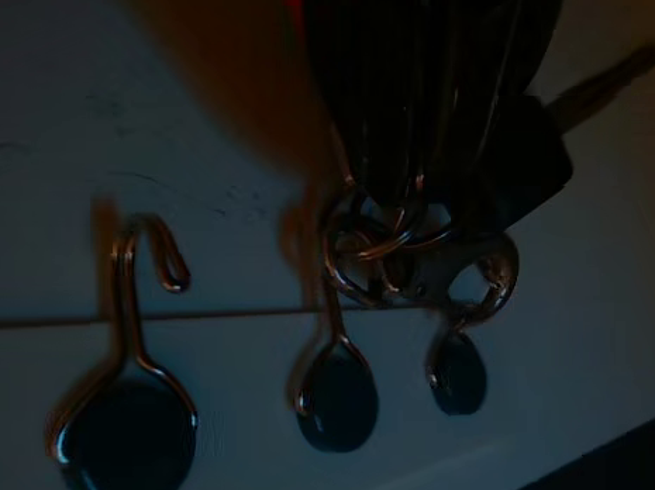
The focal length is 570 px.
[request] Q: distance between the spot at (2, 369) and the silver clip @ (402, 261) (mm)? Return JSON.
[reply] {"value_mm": 70}
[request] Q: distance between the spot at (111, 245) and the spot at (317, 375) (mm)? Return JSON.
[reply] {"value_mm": 41}
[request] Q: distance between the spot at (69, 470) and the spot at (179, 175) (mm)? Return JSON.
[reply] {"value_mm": 45}
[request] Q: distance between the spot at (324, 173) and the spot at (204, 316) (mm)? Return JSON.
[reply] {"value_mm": 37}
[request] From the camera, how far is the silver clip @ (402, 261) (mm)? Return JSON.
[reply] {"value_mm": 115}
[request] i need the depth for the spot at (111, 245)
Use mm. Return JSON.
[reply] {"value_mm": 86}
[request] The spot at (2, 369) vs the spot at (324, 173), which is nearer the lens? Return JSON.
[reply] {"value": "spot at (2, 369)"}
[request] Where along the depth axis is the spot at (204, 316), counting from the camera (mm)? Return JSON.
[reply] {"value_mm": 93}
